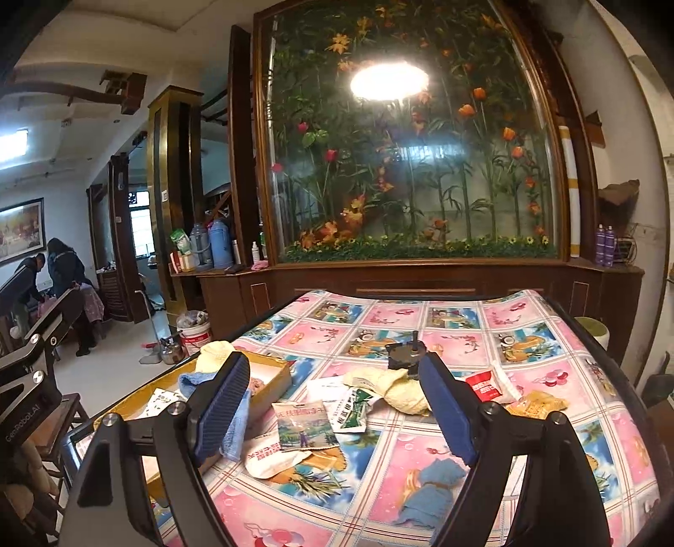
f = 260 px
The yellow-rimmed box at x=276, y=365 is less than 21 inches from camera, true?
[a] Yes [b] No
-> a
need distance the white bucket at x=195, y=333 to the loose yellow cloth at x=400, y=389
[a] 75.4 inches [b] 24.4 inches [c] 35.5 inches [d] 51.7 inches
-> a
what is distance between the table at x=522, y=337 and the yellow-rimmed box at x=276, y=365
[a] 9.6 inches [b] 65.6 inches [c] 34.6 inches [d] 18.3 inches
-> d
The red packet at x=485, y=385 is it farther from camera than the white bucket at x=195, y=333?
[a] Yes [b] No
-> b
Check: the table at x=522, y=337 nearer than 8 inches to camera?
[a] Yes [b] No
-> b
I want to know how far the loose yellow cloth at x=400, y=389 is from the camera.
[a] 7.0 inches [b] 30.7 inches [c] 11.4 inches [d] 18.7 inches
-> c
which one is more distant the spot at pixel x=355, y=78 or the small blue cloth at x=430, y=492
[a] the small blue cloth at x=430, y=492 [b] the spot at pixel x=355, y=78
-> b
